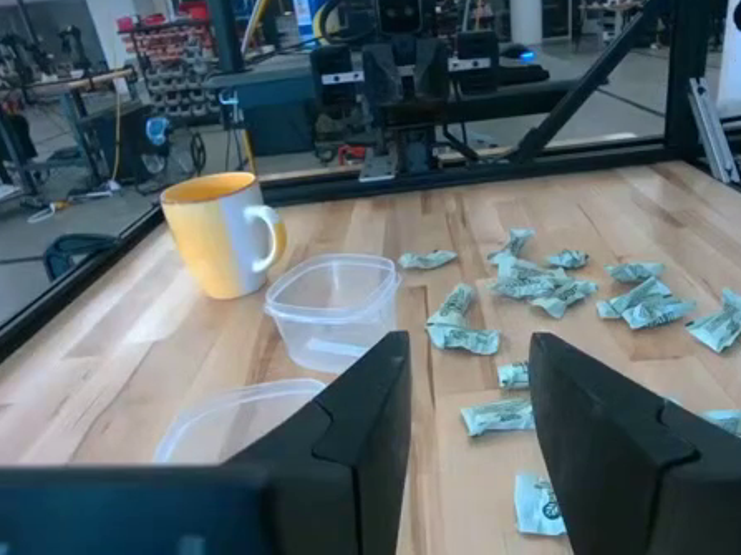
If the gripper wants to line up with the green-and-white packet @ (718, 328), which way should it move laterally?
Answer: right
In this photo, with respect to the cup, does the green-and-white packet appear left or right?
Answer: right
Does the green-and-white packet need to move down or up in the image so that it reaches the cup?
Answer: up
